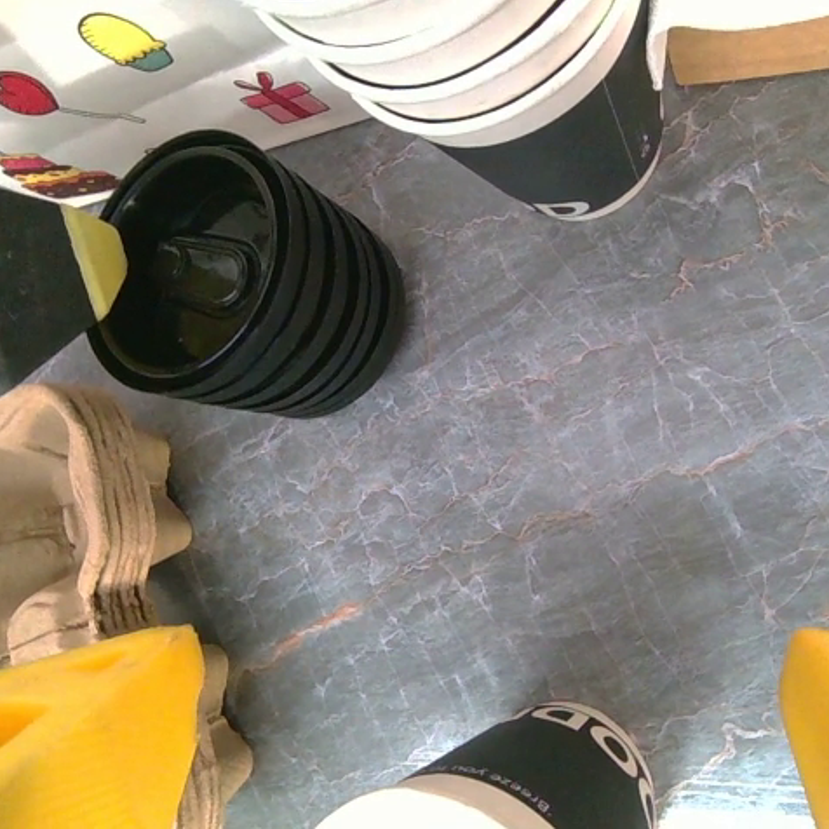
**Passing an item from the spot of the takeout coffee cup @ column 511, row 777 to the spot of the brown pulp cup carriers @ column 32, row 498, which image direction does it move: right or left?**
left

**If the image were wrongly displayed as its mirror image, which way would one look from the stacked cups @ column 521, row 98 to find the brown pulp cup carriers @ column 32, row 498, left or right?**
right

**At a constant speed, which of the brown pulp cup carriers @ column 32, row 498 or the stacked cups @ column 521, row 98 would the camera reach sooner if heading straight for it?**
the stacked cups

